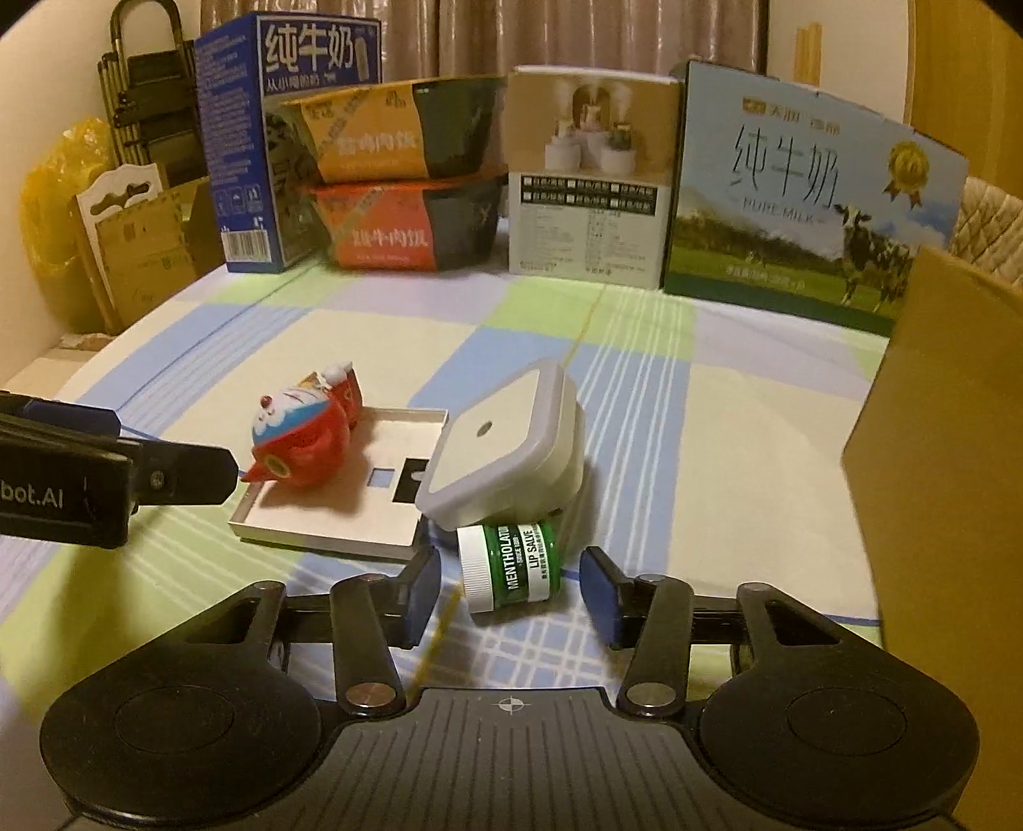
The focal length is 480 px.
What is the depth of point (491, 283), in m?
0.381
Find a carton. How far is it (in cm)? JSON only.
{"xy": [591, 139], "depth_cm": 30.8}
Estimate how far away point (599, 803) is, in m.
0.039
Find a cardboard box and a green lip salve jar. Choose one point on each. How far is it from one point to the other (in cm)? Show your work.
Cardboard box: at (911, 474), depth ≈ 14.4 cm
Green lip salve jar: at (509, 564), depth ≈ 15.4 cm
Difference in the image plane ≈ 16.6 cm
Depth difference = 15.4 − 14.4 = 1.0 cm
Distance = √(difference in the image plane² + depth difference²) = √(16.6² + 1.0²) = 16.6 cm
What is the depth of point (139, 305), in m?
0.916
